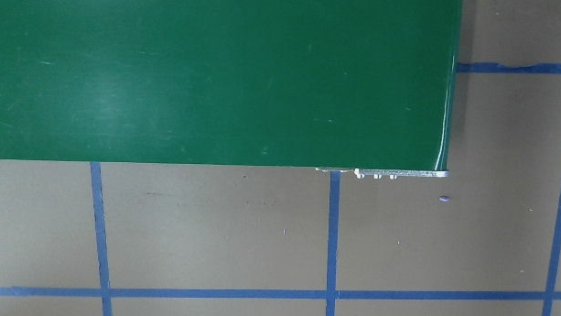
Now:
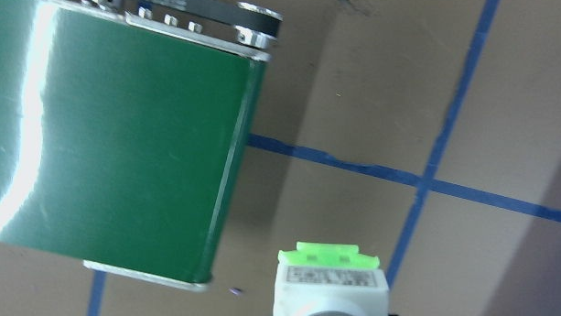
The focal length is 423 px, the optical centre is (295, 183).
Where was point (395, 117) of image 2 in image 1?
[547, 20]
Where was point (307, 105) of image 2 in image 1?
[475, 29]
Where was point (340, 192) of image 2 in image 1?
[514, 93]
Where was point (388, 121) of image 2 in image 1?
[541, 24]
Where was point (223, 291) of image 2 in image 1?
[435, 200]
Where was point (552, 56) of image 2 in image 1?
out of view
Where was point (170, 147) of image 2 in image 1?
[408, 67]
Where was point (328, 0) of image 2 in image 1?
out of view
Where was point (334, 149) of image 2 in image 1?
[503, 59]
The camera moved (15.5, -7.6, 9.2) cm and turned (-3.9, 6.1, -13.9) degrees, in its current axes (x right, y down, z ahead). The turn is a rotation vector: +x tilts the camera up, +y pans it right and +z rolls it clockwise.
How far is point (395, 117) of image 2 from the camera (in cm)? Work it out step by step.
Same point in image 1: (547, 20)
Lens distortion: small
Corrected for the turn = (547, 20) rotated by (3.9, -6.1, 13.9) degrees = (528, 56)
Parallax in x = 528 − 395 = 133 px
Pixels from centre = 528 − 295 = 233 px
Depth = (focal length × move right − pixels from centre × move ahead) ÷ parallax = (423 × 15.5 − 233 × 9.2) ÷ 133 = (6556.5 − 2143.6) ÷ 133 = 4412.9 ÷ 133 = 33.2 cm
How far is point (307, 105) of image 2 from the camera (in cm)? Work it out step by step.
Same point in image 1: (475, 29)
Lens distortion: small
Corrected for the turn = (475, 29) rotated by (3.9, -6.1, 13.9) degrees = (462, 45)
Parallax in x = 462 − 307 = 155 px
Pixels from centre = 462 − 295 = 167 px
Depth = (focal length × move right − pixels from centre × move ahead) ÷ parallax = (423 × 15.5 − 167 × 9.2) ÷ 155 = (6556.5 − 1536.4) ÷ 155 = 5020.1 ÷ 155 = 32.4 cm
